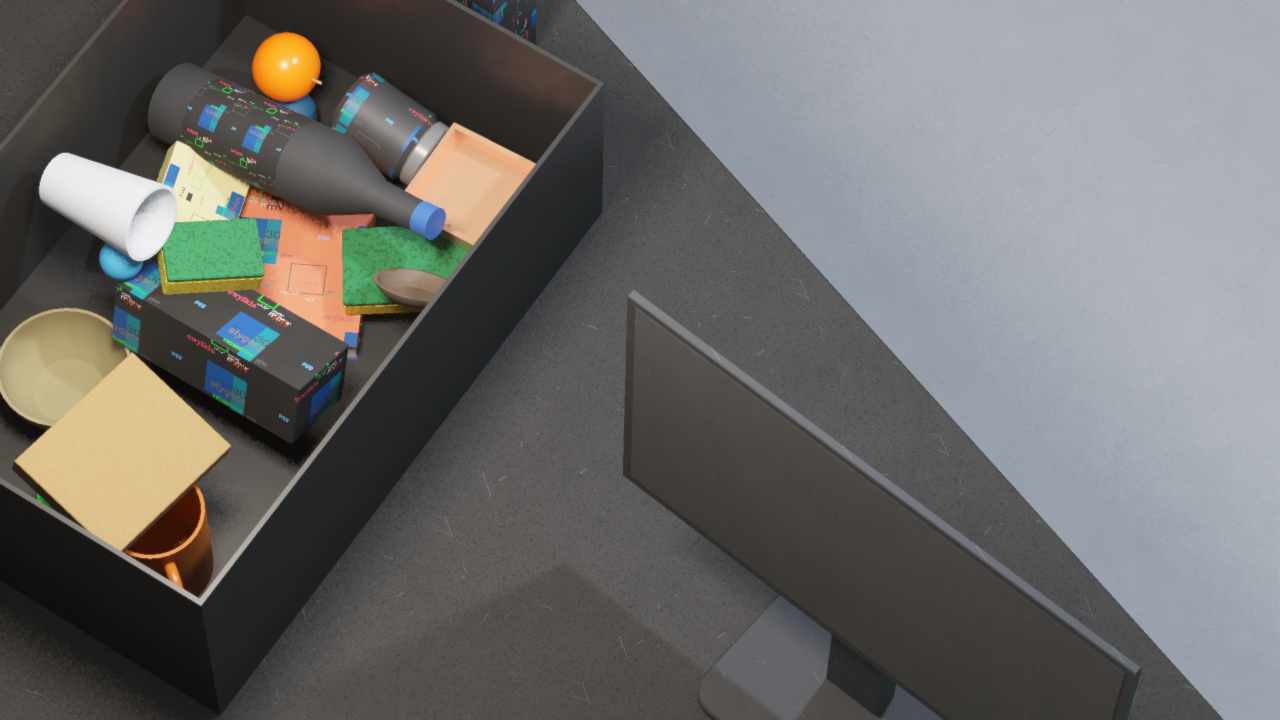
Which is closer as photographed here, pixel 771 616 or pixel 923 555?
pixel 923 555

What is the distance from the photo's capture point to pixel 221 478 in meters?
3.714

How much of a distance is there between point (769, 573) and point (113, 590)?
54.7 cm

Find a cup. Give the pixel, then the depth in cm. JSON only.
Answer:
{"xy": [111, 204], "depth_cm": 361.2}

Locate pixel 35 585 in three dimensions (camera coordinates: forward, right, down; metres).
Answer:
(3.621, -0.520, 0.194)

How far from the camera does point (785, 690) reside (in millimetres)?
3617

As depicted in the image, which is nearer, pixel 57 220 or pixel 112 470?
pixel 112 470

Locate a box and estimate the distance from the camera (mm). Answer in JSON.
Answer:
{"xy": [234, 350], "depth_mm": 3638}

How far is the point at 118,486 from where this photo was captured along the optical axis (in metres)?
3.554

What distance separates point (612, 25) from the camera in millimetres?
5032

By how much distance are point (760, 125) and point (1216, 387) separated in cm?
62.2

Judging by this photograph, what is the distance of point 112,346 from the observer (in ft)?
12.285

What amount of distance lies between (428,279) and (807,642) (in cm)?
47.1

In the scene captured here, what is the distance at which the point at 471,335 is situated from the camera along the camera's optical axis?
3.691 metres

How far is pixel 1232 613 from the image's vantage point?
15.327ft

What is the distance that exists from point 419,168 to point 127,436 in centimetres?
40.2

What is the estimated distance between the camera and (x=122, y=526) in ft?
11.620

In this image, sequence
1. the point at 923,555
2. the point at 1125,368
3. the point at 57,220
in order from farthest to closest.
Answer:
1. the point at 1125,368
2. the point at 57,220
3. the point at 923,555

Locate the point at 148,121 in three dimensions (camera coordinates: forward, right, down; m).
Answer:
(3.804, -0.444, -0.215)
